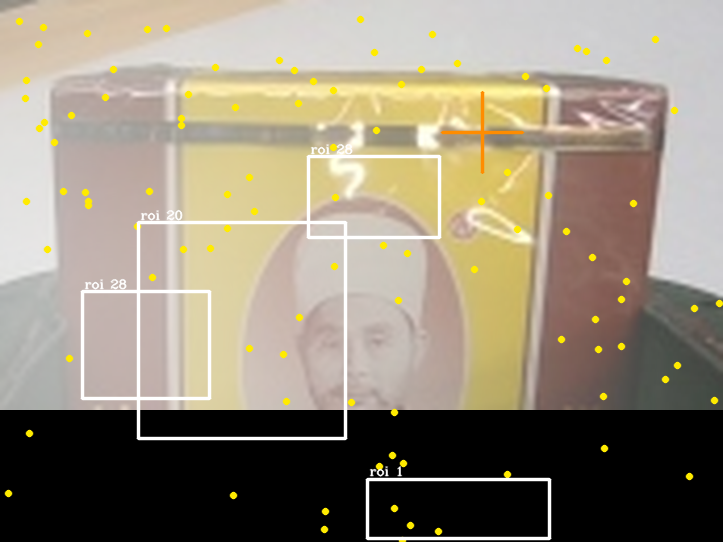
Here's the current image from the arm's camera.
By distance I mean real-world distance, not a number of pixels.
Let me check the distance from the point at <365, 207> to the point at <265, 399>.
2.2 centimeters
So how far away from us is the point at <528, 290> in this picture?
9.2 centimeters
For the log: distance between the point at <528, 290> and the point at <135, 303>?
3.9 centimeters
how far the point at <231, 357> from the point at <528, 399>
3.0 centimeters
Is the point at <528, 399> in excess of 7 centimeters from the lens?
yep
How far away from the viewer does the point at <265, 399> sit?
9.0 centimeters
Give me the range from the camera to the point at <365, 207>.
8.9 centimeters
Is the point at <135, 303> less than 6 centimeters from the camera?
nope
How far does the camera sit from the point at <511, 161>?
9.0 centimeters
